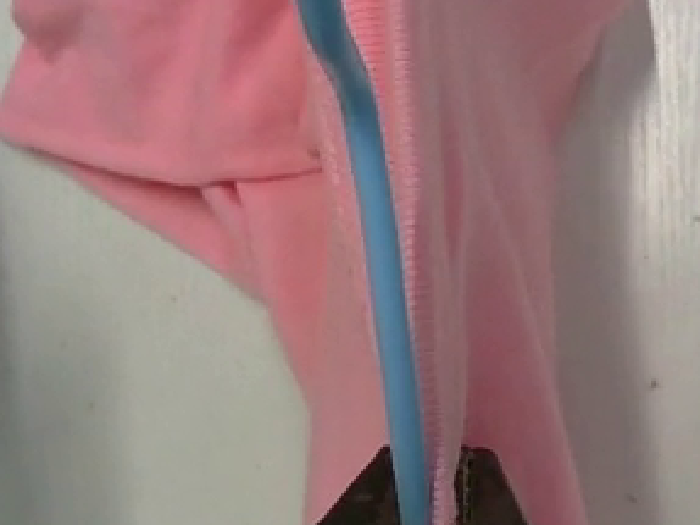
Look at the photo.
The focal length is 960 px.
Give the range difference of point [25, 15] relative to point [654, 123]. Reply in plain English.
The depth gap between point [654, 123] and the farther point [25, 15] is 0.047 m.

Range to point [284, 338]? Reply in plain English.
Point [284, 338] sits 0.281 m from the camera.

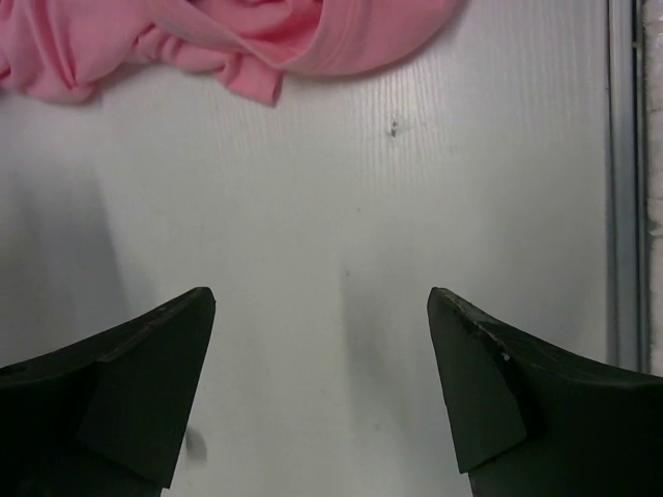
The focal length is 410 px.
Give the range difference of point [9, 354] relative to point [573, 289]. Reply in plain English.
The depth gap between point [573, 289] and the farther point [9, 354] is 0.146 m.

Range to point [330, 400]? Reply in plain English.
Point [330, 400] sits 0.300 m from the camera.

